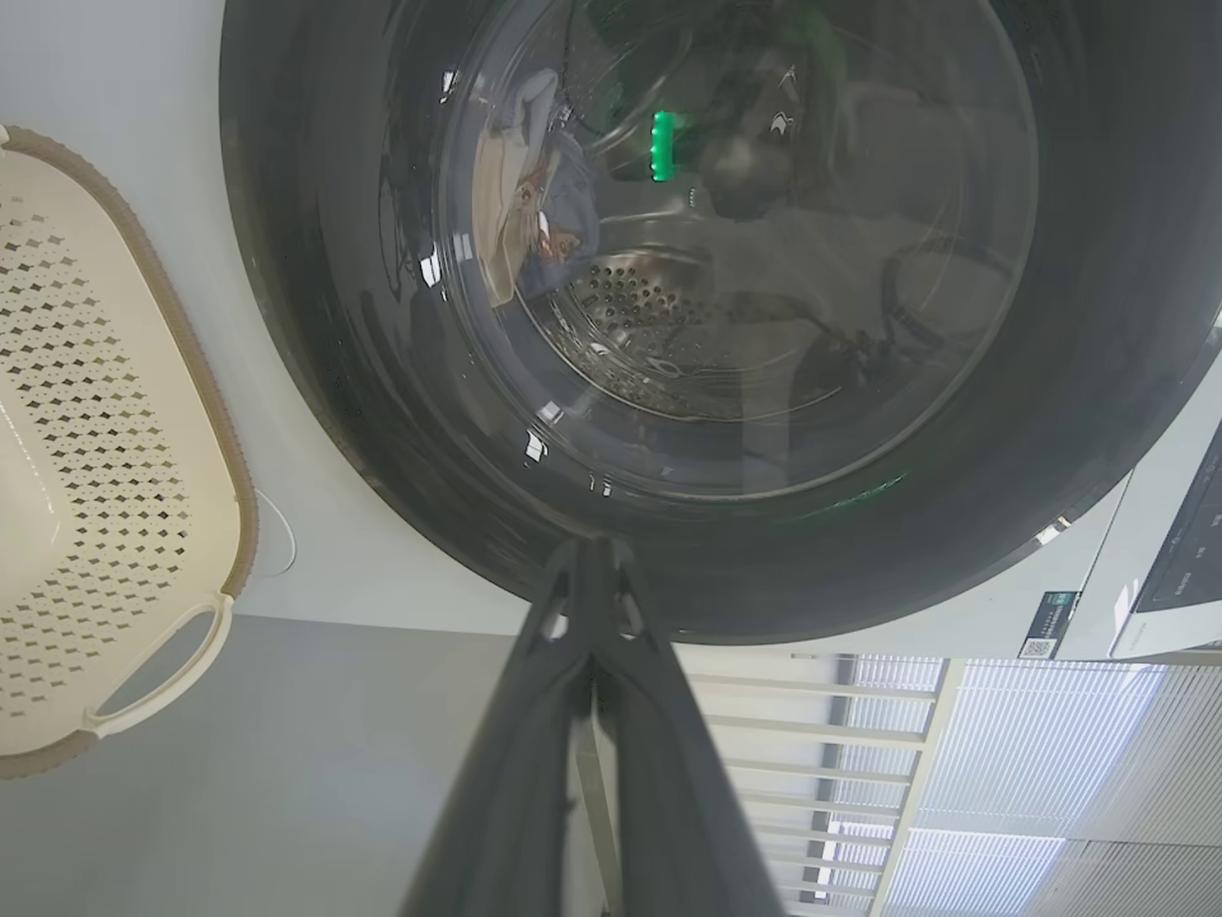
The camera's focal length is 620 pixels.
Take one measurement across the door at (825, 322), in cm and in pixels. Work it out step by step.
True size ~ 44.3 cm
Opposite edges: (265, 322), (1213, 322)
Size in the image = 1213 - 265 = 948 px
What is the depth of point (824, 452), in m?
0.356
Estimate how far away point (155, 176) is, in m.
0.341
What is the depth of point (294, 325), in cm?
33.2
